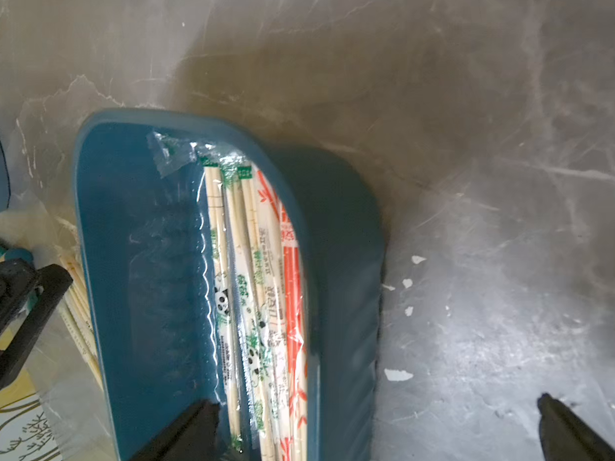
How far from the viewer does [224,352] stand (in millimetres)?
231

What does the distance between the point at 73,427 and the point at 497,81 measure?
67.4 cm

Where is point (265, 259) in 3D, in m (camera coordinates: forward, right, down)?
(0.176, -0.019, 0.013)

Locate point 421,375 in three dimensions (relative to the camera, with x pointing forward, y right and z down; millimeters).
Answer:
(159, 57, 67)

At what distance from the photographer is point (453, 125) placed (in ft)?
0.417

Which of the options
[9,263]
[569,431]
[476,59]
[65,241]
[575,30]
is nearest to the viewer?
[569,431]

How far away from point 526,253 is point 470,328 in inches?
1.58

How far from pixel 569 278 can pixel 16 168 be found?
1.877ft

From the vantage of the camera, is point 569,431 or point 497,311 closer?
point 569,431

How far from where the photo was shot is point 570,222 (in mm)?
106

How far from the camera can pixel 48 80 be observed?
0.359 m

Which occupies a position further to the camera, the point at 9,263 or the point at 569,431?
the point at 9,263

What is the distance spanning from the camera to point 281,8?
0.171 meters

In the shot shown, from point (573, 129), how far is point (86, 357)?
52.1 cm

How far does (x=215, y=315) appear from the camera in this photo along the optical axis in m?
0.237

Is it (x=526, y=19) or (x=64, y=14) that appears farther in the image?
(x=64, y=14)

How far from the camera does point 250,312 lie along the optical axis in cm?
20.0

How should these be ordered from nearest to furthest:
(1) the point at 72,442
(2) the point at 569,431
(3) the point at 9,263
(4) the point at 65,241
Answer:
(2) the point at 569,431
(3) the point at 9,263
(4) the point at 65,241
(1) the point at 72,442

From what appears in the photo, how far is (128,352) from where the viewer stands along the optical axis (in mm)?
225

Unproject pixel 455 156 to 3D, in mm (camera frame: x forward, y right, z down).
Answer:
(129, 61, -28)

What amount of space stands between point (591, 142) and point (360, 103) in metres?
0.093

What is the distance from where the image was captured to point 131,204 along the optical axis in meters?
0.203

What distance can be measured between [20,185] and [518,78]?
0.551 meters
